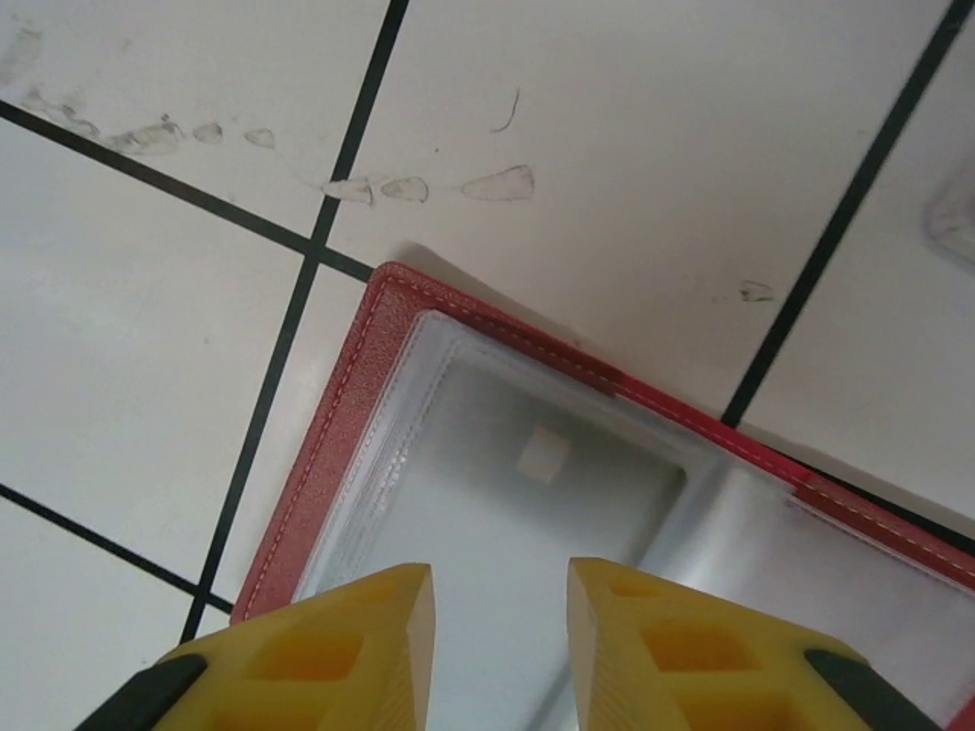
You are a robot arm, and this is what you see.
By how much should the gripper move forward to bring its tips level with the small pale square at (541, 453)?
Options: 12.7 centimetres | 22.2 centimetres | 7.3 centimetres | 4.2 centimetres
4.2 centimetres
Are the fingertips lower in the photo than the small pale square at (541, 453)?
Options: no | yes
yes
